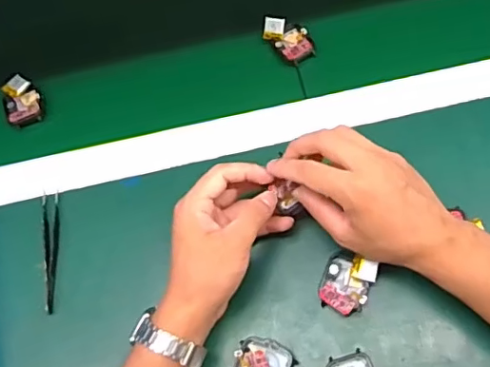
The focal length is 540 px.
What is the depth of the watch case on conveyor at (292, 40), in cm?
55.5
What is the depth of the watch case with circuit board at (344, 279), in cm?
45.5
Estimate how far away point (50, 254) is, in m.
0.48
